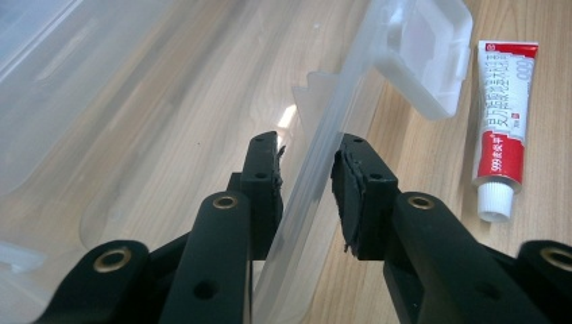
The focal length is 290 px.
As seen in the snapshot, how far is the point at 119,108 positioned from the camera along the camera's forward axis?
0.258 m

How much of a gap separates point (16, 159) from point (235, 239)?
29.4cm

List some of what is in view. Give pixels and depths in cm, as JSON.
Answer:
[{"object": "tube", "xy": [505, 115], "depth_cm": 16.2}]

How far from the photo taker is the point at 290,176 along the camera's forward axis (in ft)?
0.632

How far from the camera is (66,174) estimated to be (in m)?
0.235

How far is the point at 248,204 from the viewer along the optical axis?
0.254ft

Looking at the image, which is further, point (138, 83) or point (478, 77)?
point (138, 83)

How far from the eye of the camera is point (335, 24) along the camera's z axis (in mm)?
253

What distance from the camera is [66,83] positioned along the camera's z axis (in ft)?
0.948

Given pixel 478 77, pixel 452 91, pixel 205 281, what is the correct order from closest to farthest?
1. pixel 205 281
2. pixel 452 91
3. pixel 478 77

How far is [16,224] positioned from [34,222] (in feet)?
0.050

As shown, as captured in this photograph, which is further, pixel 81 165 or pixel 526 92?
pixel 81 165

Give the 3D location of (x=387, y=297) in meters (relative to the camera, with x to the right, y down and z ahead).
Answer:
(0.052, 0.070, 0.150)

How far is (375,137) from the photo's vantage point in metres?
0.194

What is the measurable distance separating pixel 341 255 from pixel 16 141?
11.88 inches

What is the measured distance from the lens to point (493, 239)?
152 mm

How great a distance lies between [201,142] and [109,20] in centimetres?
22.3

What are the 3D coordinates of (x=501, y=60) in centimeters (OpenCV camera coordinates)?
(13.9, -6.6, 18.8)
